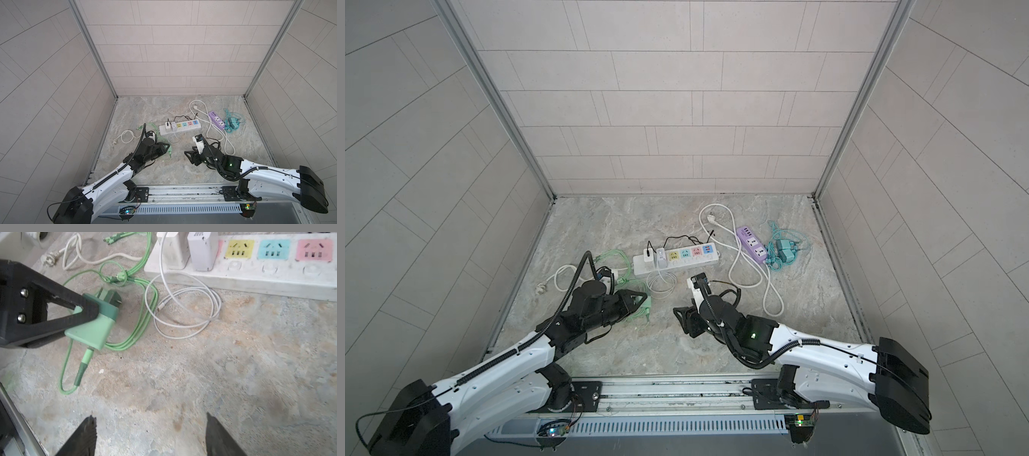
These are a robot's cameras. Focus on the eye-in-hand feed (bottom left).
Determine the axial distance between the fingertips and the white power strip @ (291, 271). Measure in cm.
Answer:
Approximately 16.1 cm.
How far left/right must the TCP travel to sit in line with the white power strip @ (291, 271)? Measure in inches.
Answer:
Approximately 7.0 in to the right.
